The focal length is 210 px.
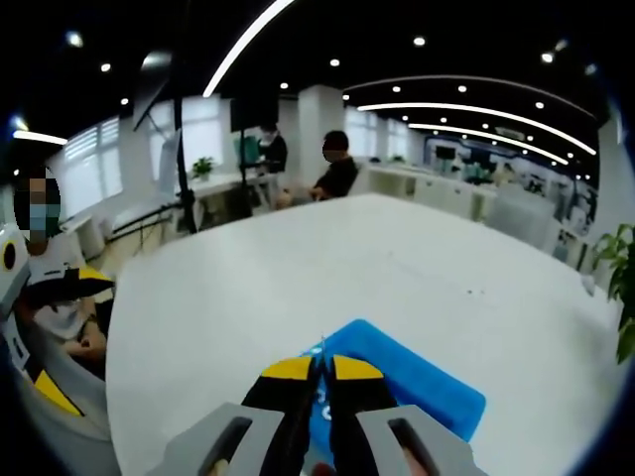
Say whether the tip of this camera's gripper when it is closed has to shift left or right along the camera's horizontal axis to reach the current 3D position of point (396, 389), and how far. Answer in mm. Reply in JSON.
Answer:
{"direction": "right", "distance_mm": 79}

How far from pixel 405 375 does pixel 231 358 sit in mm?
208

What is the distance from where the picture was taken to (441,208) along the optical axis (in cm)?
214.9

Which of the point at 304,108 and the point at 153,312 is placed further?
the point at 304,108

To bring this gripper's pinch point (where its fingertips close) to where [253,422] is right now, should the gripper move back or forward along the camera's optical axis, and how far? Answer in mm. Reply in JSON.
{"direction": "back", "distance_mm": 80}

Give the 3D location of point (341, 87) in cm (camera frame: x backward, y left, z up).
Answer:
(-279.9, -37.0, 284.2)

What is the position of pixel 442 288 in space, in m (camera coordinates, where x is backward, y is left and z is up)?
(-0.351, -0.233, -0.069)

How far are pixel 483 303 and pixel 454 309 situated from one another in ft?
0.253

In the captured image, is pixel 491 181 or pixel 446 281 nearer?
pixel 446 281

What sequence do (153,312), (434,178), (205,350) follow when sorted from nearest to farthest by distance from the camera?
1. (205,350)
2. (153,312)
3. (434,178)

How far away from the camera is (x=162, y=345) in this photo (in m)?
0.223

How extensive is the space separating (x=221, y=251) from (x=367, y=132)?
16.189ft

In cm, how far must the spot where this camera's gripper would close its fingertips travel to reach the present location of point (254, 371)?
14.6

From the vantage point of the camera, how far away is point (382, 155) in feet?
15.489

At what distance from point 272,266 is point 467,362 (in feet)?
1.293

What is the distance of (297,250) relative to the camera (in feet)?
1.620

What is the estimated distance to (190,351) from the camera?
226 mm

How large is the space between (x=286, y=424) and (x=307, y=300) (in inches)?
11.35

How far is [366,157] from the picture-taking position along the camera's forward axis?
4.470 metres

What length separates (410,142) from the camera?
456.1cm

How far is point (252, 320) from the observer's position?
292mm

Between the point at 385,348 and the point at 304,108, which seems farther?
the point at 304,108

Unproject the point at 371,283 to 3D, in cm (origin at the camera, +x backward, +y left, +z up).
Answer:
(-37.7, -9.4, -5.7)

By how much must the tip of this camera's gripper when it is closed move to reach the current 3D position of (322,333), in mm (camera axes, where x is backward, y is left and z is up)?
(-147, 0, -50)

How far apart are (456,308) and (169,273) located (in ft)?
1.958

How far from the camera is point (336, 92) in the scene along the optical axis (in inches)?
110.78

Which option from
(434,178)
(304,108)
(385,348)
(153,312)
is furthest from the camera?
(304,108)
